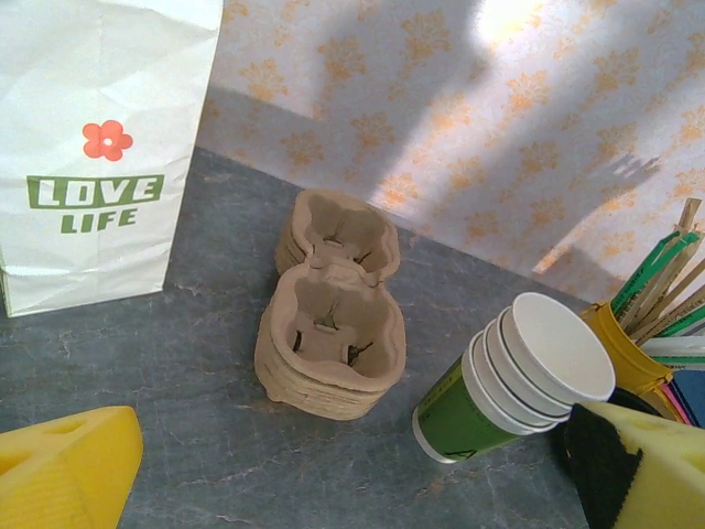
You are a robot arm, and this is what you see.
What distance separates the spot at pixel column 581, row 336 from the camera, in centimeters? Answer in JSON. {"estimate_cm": 32.4}
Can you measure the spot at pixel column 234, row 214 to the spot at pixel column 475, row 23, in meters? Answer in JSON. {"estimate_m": 0.333}
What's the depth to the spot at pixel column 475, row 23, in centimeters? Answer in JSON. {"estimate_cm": 46.1}
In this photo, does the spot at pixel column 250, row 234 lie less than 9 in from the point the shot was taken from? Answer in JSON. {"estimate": false}
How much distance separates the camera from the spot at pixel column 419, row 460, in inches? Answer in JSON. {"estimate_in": 15.1}
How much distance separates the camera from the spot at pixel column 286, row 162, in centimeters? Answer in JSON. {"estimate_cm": 58.2}
